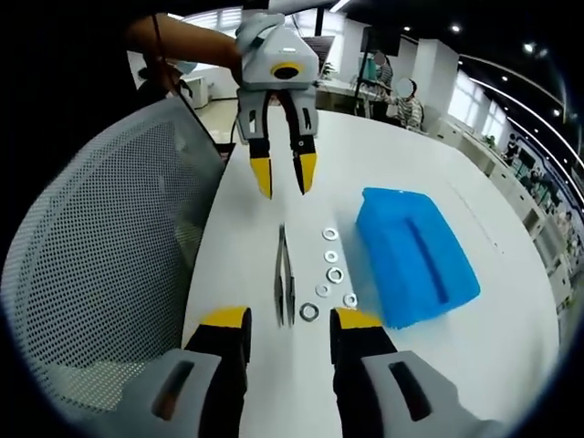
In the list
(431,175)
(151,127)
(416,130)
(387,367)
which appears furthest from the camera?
(416,130)

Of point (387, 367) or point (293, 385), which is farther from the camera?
point (293, 385)

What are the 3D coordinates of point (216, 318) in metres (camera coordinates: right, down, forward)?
(-0.040, 0.050, 0.086)

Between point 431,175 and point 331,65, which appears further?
point 331,65

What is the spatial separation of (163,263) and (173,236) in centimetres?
3.7

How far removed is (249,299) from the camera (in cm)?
17.1

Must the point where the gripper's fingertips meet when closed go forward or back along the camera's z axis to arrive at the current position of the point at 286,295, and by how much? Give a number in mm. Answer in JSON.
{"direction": "forward", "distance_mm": 53}

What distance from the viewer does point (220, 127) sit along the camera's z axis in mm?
2341

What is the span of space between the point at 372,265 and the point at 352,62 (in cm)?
430.8

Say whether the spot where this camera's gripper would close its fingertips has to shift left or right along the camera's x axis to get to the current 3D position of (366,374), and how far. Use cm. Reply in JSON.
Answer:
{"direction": "right", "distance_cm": 2.2}

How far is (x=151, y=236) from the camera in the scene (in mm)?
171

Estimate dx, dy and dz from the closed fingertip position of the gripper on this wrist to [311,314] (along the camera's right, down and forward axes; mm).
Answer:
(13, 24, 42)

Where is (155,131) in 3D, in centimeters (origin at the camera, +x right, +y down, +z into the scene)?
(-17.8, -11.7, 18.1)

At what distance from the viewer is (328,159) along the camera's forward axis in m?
0.380

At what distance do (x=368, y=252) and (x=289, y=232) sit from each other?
0.099 meters

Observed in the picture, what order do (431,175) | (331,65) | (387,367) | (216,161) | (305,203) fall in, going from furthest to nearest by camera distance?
(331,65)
(431,175)
(216,161)
(305,203)
(387,367)

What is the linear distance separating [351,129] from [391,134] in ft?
0.603

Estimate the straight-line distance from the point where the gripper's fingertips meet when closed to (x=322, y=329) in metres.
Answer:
0.053

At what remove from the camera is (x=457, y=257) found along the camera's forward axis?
17.4 centimetres

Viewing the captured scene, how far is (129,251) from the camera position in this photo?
0.451 ft

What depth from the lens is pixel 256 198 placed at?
0.272 meters

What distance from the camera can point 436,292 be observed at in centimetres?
18.5

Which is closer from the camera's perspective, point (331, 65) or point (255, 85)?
point (255, 85)

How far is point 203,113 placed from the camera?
2.876 meters

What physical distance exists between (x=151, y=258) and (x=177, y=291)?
53 millimetres

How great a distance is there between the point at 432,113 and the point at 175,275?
101.64 inches

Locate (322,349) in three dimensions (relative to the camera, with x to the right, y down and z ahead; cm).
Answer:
(2.6, 11.2, 14.4)
